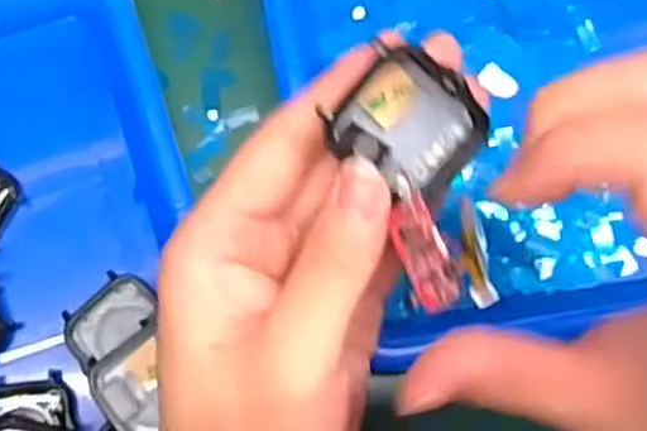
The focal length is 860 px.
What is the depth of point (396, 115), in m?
0.24
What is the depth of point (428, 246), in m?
0.24
